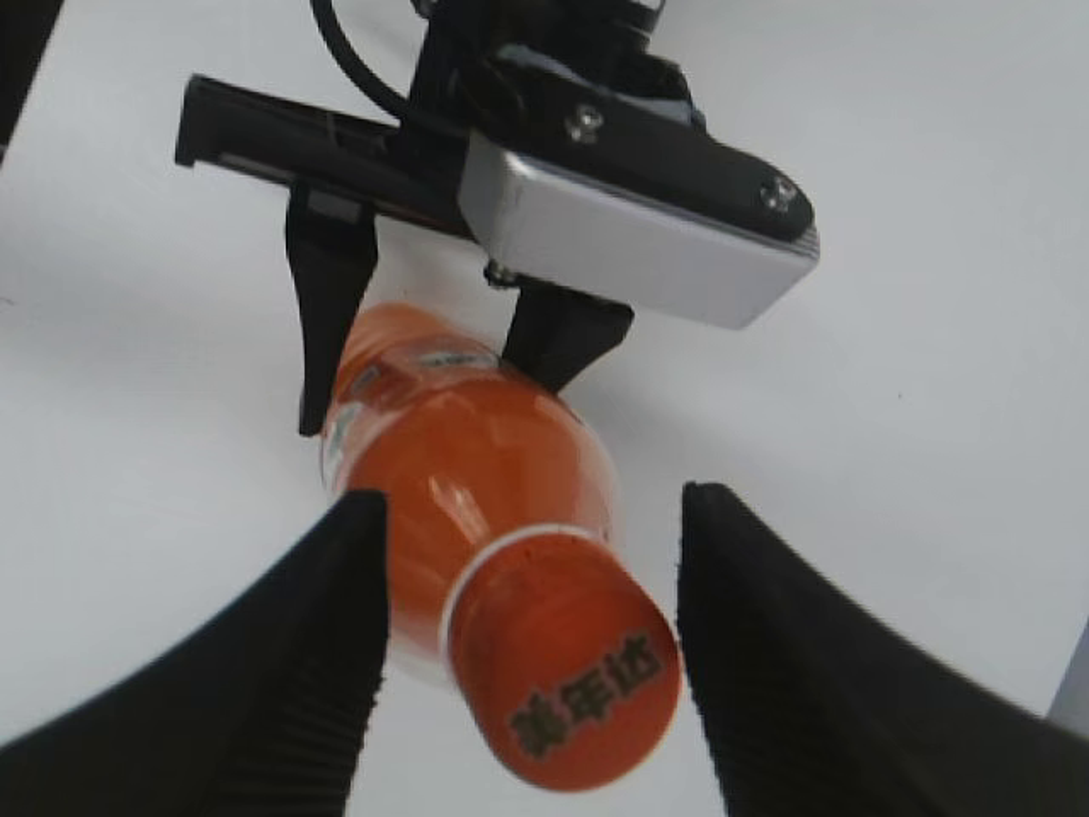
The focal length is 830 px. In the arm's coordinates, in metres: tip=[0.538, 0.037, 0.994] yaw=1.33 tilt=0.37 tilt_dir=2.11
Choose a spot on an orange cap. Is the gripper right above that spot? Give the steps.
Orange cap: pixel (569, 656)
Going straight down, the gripper lands at: (540, 552)
Offset right in the picture: about 0.000 m
Offset up in the picture: about -0.008 m
Picture right, in the arm's axes = (cos(yaw), sin(yaw)) = (cos(1.33), sin(1.33)) = (0.238, 0.971)
Picture up, in the arm's axes = (-sin(yaw), cos(yaw)) = (-0.971, 0.238)
Move = offset right * picture right + offset up * picture up = 0.000 * (0.238, 0.971) + (-0.008) * (-0.971, 0.238) = (0.008, -0.002) m
Target = tip + move = (0.538, 0.037) + (0.008, -0.002) = (0.546, 0.035) m
Distance to move = sqrt(0.008^2 + (-0.002)^2) = 0.008 m
Lined up (within 0.02 m)? 0.008 < 0.02, so yes
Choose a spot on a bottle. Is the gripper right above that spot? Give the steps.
Bottle: pixel (475, 445)
Going straight down, the gripper lands at: (540, 552)
Offset right in the picture: about -0.003 m
Offset up in the picture: about 0.009 m
Picture right, in the arm's axes = (cos(yaw), sin(yaw)) = (cos(1.33), sin(1.33)) = (0.238, 0.971)
Picture up, in the arm's axes = (-sin(yaw), cos(yaw)) = (-0.971, 0.238)
Move = offset right * picture right + offset up * picture up = -0.003 * (0.238, 0.971) + 0.009 * (-0.971, 0.238) = (-0.009, -0.001) m
Target = tip + move = (0.538, 0.037) + (-0.009, -0.001) = (0.529, 0.036) m
Distance to move = sqrt((-0.009)^2 + (-0.001)^2) = 0.009 m
Lined up (within 0.02 m)? 0.009 < 0.02, so yes
